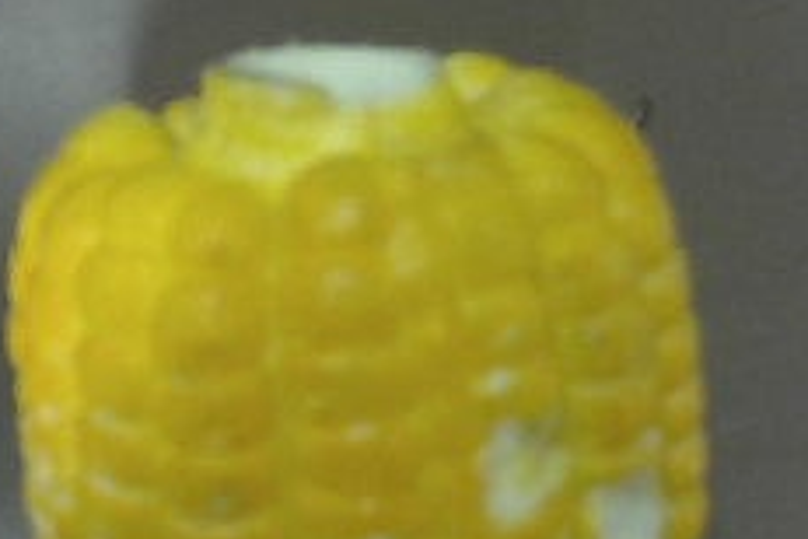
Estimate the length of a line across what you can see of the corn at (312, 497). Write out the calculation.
Real span ≈ 4.8 cm
Opposite edges: (29, 497), (704, 497)
Span in the image = 704 - 29 = 675 px
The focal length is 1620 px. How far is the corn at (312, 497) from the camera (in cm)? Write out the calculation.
Distance = focal length × real span / span in the image = 1620 × 4.8 / 675 = 11.5 cm
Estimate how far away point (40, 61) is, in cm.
16.6
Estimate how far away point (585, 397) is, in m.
0.11
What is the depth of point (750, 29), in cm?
16.8
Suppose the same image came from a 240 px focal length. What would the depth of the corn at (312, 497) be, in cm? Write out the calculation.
Distance = focal length × real span / span in the image = 240 × 4.8 / 675 = 1.7 cm
